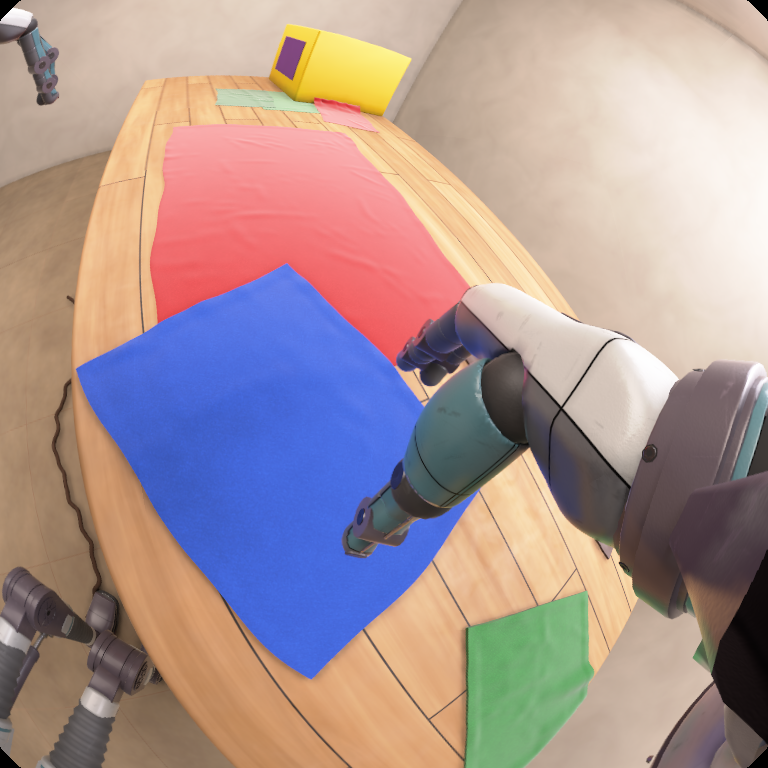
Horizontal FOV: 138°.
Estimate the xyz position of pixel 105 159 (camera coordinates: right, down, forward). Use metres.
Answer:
(-2.064, -1.663, 1.275)

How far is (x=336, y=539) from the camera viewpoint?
27.0cm

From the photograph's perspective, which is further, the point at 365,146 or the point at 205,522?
the point at 365,146

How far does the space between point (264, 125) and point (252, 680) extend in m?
1.074

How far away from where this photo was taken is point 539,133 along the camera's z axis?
1.507 meters

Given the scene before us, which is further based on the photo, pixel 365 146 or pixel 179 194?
pixel 365 146

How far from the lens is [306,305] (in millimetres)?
380

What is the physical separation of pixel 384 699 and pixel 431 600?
121 millimetres

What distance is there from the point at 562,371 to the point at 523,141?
2477 mm

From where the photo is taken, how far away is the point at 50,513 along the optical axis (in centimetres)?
56.2

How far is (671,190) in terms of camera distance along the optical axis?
1008 millimetres

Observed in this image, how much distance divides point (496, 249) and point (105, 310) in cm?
77.5

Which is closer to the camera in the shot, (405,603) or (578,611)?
(405,603)

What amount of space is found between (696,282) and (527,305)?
200.0cm

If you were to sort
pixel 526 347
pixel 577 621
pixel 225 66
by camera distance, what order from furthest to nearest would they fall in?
1. pixel 225 66
2. pixel 577 621
3. pixel 526 347

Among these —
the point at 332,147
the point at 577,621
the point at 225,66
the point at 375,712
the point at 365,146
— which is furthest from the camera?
the point at 225,66

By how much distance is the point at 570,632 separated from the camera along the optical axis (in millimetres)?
300

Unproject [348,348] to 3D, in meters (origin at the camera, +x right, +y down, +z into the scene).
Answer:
(-0.042, -0.042, 0.375)

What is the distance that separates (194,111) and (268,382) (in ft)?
3.039

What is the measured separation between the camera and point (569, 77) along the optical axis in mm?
1121

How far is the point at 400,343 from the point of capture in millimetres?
417

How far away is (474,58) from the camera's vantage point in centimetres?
153.1

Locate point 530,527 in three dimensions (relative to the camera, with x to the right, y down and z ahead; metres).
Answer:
(0.194, 0.190, 0.363)
